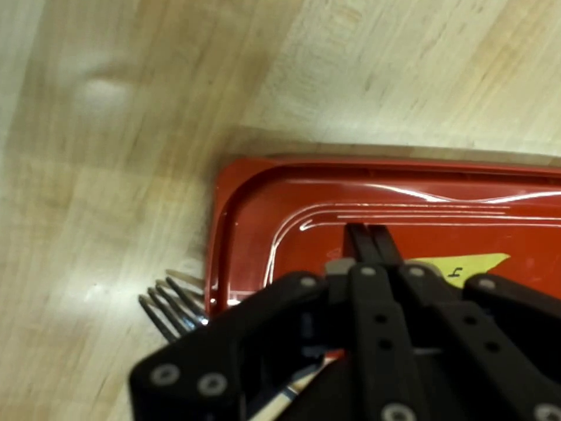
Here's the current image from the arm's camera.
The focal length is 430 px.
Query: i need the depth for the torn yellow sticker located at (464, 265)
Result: The torn yellow sticker located at (464, 265) sits about 22.1 cm away.
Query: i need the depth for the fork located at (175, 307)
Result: The fork located at (175, 307) sits about 21.4 cm away.
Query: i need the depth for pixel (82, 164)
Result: Pixel (82, 164) sits about 17.2 cm away.
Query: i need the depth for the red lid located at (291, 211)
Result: The red lid located at (291, 211) sits about 18.9 cm away.
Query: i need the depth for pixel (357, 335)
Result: Pixel (357, 335) sits about 9.1 cm away.
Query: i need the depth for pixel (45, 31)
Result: Pixel (45, 31) sits about 14.9 cm away.
